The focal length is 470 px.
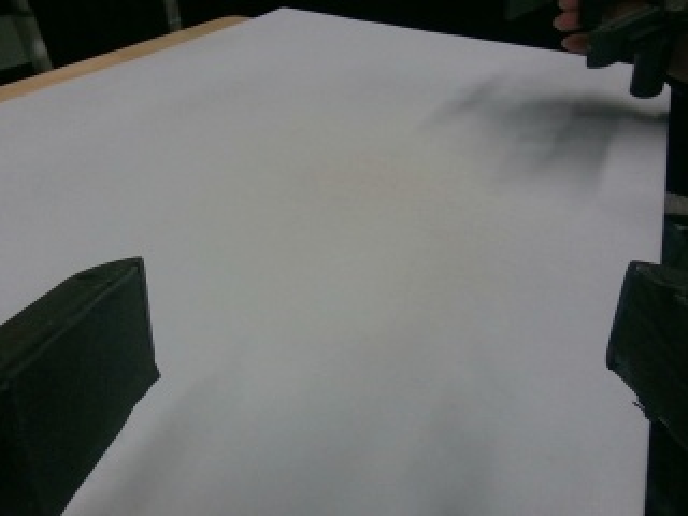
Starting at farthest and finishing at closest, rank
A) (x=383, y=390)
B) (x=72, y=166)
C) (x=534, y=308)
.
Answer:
1. (x=72, y=166)
2. (x=534, y=308)
3. (x=383, y=390)

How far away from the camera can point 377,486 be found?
159mm

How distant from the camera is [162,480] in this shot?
0.158 m

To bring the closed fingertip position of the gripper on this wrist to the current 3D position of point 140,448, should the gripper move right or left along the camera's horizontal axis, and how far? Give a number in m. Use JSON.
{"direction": "left", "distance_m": 0.081}

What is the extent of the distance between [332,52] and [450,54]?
0.433 feet

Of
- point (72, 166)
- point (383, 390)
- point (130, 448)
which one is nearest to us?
point (130, 448)

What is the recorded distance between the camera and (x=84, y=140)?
0.345 meters

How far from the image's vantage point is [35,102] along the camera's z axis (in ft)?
1.298

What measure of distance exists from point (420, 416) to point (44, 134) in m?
0.347

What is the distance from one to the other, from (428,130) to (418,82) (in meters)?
0.103

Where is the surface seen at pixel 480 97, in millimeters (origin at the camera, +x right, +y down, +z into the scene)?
(125, -146, 428)

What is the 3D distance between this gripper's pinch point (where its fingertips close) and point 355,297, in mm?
116

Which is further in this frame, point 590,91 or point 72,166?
point 590,91

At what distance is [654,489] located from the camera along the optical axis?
163mm

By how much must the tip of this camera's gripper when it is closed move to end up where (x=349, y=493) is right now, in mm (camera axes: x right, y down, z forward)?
(-6, 72, 43)

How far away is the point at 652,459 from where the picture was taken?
0.171 meters

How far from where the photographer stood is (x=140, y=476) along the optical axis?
158 millimetres

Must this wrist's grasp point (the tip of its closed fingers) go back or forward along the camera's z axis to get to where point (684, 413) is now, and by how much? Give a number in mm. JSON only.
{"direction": "back", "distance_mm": 41}

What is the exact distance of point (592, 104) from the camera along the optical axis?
421 mm

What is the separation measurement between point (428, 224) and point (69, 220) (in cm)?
21.1

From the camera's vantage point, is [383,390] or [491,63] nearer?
[383,390]

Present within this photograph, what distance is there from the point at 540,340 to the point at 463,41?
1.514 ft

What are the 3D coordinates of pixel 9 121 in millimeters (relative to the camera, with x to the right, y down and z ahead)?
(-268, -109, 366)

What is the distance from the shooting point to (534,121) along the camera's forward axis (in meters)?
0.393

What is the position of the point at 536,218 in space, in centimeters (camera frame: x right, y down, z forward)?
(11.7, -2.4, 28.5)

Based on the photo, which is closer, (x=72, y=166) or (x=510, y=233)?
(x=510, y=233)

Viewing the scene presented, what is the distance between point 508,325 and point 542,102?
28.8 cm
